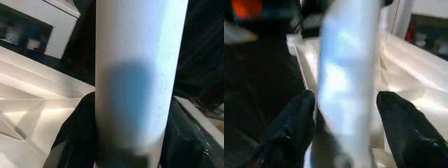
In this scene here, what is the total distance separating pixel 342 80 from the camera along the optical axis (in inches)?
3.65

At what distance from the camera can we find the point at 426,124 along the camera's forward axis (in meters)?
0.066

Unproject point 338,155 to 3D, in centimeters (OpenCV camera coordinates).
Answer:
(0.2, 4.3, 8.3)

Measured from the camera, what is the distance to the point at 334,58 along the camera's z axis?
0.095 meters

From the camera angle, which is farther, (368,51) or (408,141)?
(368,51)

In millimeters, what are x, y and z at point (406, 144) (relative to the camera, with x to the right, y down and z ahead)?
(35, 29, 67)

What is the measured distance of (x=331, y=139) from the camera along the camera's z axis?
8.8 cm

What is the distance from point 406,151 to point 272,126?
66 mm

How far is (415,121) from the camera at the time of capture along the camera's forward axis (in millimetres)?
68

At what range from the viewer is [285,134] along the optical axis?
0.208 ft

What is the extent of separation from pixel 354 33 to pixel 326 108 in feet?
0.179

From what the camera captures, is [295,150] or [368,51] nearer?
[295,150]

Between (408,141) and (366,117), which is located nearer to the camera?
(408,141)

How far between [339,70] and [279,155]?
0.060m

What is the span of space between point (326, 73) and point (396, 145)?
6.1 centimetres

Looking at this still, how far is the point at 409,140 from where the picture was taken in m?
0.066

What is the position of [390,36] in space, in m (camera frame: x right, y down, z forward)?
(0.173, -0.154, 0.439)

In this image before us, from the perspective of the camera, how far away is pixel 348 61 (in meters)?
0.093

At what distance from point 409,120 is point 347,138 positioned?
0.037 metres

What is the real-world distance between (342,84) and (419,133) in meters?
0.050

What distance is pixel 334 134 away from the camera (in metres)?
0.088
